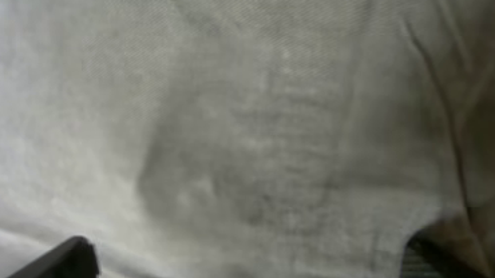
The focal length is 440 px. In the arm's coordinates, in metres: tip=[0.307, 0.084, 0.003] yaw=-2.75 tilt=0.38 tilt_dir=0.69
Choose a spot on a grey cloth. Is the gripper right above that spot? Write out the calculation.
Grey cloth: at (240, 70)
Going straight down, the gripper lands at: (273, 210)
Offset right in the image ≈ -0.010 m
Offset up in the image ≈ 0.036 m
Image right, in the arm's axes = (cos(yaw), sin(yaw)) = (cos(-2.75), sin(-2.75)) = (-0.924, -0.382)
Image up, in the arm's axes = (-sin(yaw), cos(yaw)) = (0.382, -0.924)
Move = offset right × image right + offset up × image up = -0.010 × (-0.924, -0.382) + 0.036 × (0.382, -0.924) = (0.023, -0.029) m
New position = tip + move = (0.307, 0.084) + (0.023, -0.029) = (0.330, 0.055) m
Length of the move = √(0.023² + (-0.029)²) = 0.037 m
Lined up (within 0.02 m)? 0.037 ≥ 0.02, so no
